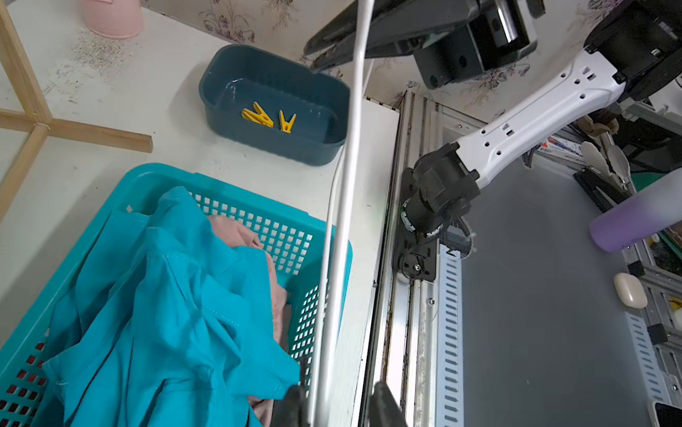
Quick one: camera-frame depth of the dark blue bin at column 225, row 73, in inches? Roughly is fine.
23 in.
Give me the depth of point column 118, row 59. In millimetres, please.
585 mm.
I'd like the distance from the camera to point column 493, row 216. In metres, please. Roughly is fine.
0.66 m.
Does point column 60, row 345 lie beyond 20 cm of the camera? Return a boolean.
True
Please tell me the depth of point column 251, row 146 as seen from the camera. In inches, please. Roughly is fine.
23 in.
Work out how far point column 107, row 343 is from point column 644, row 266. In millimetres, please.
873 mm.
